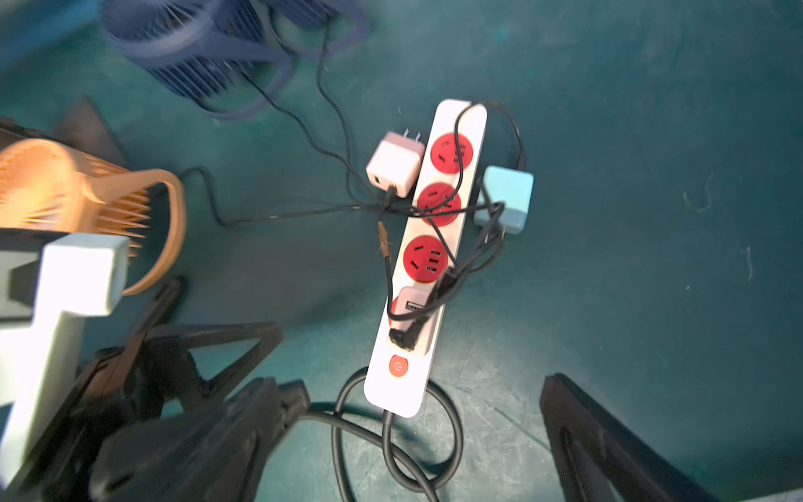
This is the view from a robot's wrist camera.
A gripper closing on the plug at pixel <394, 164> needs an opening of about 4.7 cm.
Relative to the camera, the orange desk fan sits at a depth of 25.7 cm.
